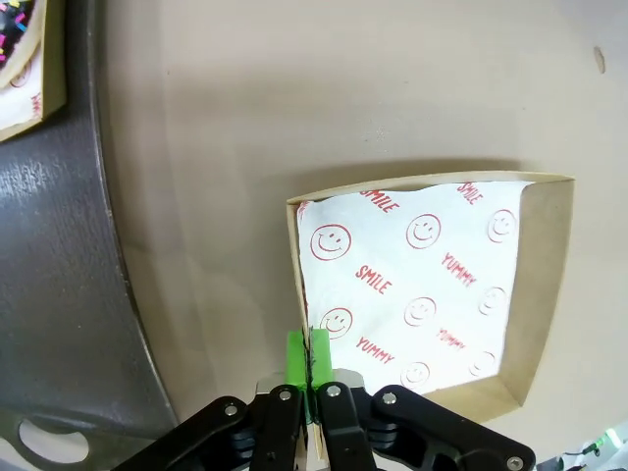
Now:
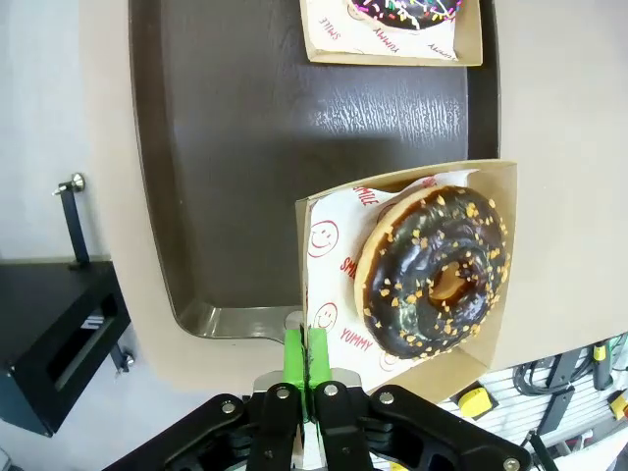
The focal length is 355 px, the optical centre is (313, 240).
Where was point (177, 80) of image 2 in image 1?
out of view
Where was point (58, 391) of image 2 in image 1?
out of view
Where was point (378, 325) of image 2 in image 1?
moved
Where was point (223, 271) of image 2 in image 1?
out of view
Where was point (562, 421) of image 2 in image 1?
out of view
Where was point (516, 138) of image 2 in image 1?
[218, 226]
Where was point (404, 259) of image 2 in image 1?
out of view
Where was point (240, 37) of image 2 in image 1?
out of view
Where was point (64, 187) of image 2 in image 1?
out of view
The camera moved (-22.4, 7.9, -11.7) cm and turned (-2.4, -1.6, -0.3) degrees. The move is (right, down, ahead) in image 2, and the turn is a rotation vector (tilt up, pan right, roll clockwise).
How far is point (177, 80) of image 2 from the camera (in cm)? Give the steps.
Match in image 1: out of view, so can't triangulate
Estimated depth ~ 25.5 cm
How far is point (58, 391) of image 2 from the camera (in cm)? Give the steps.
Match in image 1: out of view, so can't triangulate
Estimated depth ~ 74.0 cm
